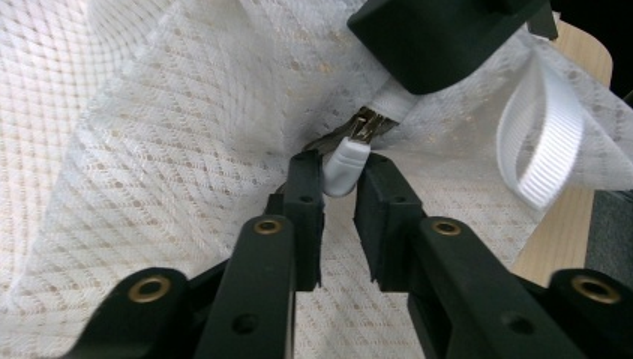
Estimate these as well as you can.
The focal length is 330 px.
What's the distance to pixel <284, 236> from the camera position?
About 65 millimeters from the camera.

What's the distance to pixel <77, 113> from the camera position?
About 150 millimeters from the camera.

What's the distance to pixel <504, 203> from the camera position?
About 159 millimeters from the camera.

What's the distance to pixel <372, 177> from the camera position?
About 87 millimeters from the camera.

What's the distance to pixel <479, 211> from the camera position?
About 157 millimeters from the camera.

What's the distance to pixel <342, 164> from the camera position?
About 95 millimeters from the camera.

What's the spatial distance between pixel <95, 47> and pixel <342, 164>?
It comes to 157 millimeters.

